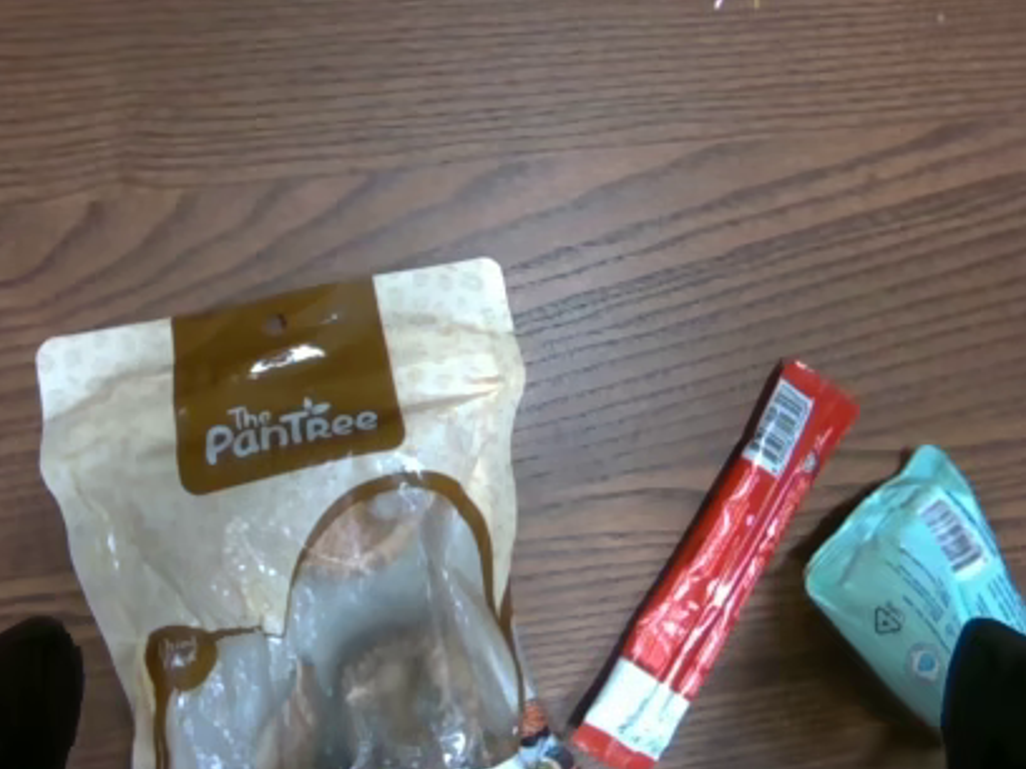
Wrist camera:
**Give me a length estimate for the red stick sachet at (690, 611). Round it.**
16 cm

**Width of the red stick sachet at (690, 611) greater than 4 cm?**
no

